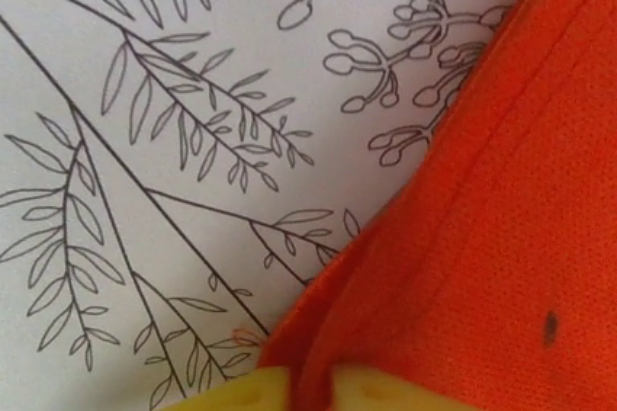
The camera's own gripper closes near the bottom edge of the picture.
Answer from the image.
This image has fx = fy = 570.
Is the orange cloth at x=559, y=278 still farther away than 34 mm along the line the tool tip is pointing? Answer yes or no.
no
What lateral correction lines the TCP up with the orange cloth, in mm? Just the number. Positive means right.
47
